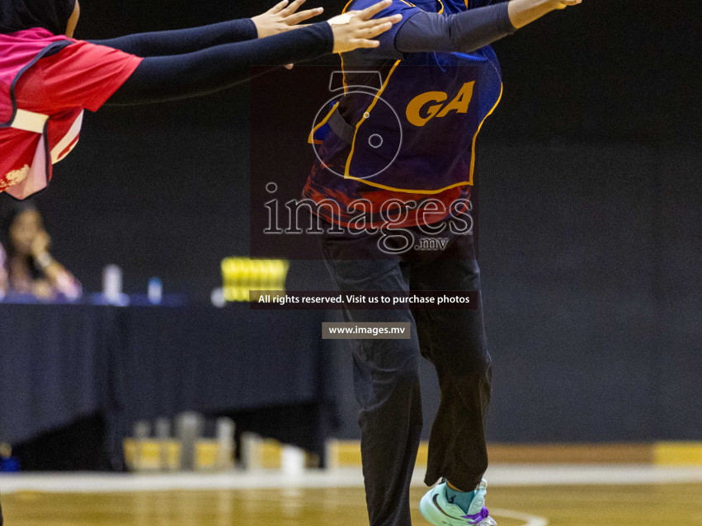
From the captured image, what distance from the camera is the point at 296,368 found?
57.7ft

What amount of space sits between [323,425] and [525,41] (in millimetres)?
5300

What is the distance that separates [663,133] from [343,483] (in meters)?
5.90

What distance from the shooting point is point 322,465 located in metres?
19.3

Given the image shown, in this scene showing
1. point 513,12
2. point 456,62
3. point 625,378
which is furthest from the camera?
point 625,378

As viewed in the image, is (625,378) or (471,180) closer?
(471,180)

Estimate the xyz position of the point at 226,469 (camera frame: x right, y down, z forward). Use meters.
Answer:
(-0.83, 1.38, 18.98)

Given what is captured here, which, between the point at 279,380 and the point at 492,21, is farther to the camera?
the point at 279,380

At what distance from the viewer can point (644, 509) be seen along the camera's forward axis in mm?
13694

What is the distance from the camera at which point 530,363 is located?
2189 cm

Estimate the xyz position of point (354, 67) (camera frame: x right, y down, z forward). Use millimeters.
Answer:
(9, -525, 7565)

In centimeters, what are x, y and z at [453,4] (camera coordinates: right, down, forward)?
(28, -72, 783)

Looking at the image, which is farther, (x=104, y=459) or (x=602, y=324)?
(x=602, y=324)

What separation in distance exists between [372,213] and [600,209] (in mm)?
15022

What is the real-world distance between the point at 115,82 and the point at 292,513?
7.22 metres

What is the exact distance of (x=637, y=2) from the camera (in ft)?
71.9

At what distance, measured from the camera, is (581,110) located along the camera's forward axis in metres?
22.1

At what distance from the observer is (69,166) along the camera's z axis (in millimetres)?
21561

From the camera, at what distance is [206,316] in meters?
17.2

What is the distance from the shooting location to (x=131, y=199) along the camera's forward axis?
21.9 m

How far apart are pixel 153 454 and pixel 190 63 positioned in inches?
577

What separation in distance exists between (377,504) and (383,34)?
117 cm

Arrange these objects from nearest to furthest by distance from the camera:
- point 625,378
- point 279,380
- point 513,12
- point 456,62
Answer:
1. point 513,12
2. point 456,62
3. point 279,380
4. point 625,378
